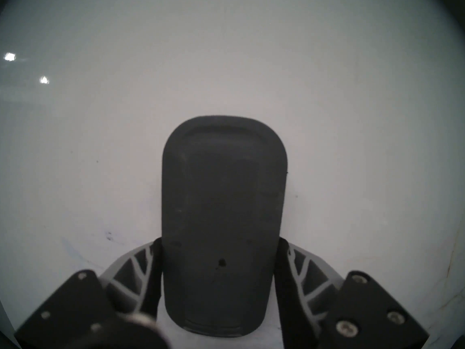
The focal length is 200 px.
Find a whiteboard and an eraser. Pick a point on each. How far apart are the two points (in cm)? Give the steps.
Whiteboard: at (357, 130), depth ≈ 9.9 cm
Eraser: at (224, 223), depth ≈ 9.1 cm
Offset across the image ≈ 8.7 cm
Depth offset = 9.9 − 9.1 = 0.8 cm
Straight-line distance = √(offset across the image² + depth offset²) = √(8.7² + 0.8²) = 8.7 cm
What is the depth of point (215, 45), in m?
0.098
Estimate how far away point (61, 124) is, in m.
0.115
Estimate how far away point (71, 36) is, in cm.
10.3
